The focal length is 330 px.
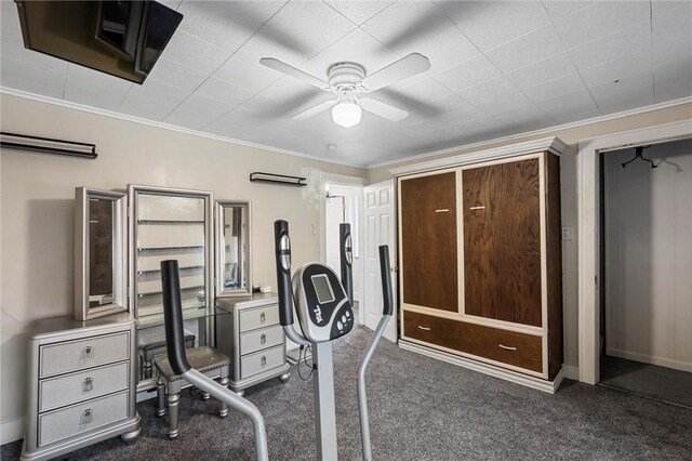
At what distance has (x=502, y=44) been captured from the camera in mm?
1729

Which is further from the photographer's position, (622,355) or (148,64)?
(622,355)

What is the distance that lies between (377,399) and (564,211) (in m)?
2.43

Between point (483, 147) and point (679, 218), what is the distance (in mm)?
1951

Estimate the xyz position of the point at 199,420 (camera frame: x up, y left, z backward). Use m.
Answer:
(-1.42, 1.09, -2.44)

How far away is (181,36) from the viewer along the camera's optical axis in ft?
5.34

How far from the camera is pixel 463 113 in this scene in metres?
2.73

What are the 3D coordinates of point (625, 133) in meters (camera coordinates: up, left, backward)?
(0.81, -2.35, -2.75)

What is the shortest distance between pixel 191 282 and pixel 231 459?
153cm

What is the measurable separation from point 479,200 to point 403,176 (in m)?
0.97

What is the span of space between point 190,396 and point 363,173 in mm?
3446

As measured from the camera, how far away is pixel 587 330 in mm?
2936

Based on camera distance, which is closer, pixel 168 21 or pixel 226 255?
pixel 168 21

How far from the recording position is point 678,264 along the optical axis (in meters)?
3.20

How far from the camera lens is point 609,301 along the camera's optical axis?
3.62 metres

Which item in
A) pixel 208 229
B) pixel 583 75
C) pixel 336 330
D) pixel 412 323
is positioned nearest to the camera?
pixel 336 330

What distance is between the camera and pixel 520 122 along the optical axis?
3.01 m

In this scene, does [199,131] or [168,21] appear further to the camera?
[199,131]

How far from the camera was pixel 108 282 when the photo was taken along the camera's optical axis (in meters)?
2.49

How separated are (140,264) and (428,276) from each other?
2788 mm

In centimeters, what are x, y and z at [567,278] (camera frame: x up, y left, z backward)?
(-45, -209, -308)

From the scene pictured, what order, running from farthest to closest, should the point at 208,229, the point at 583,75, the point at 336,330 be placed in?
the point at 208,229 → the point at 583,75 → the point at 336,330

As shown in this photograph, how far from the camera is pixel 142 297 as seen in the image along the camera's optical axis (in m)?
2.70
